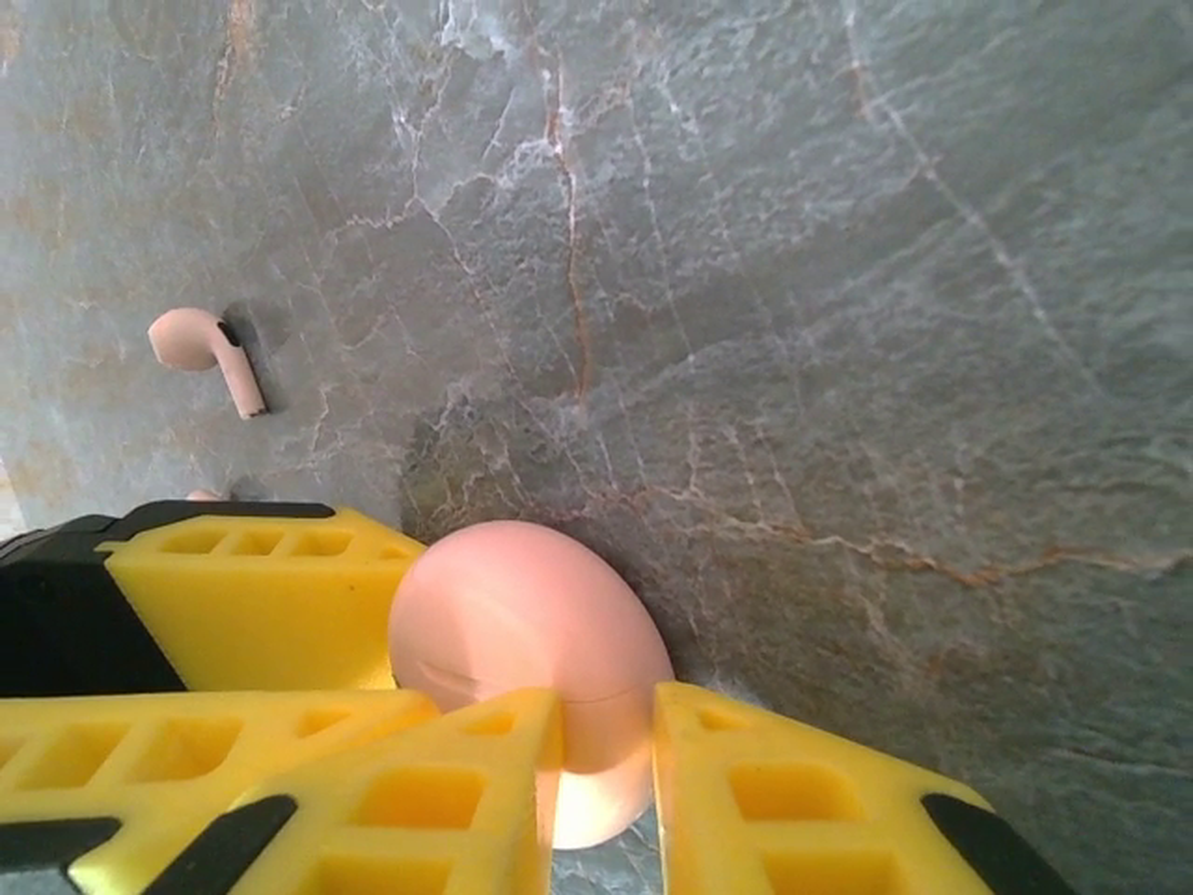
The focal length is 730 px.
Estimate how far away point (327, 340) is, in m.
0.147
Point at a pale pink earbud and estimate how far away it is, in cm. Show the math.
Position in the image: (192, 340)
Opposite edges: (159, 319), (257, 386)
Size in pixels = sqrt((257 - 159)^2 + (386 - 319)^2) = 119 px
Actual size: about 2.7 cm
Depth = focal length * actual size / size in pixels = 730 * 2.7 / 119 = 16.6 cm
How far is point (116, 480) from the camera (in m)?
0.309
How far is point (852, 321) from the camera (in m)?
0.072
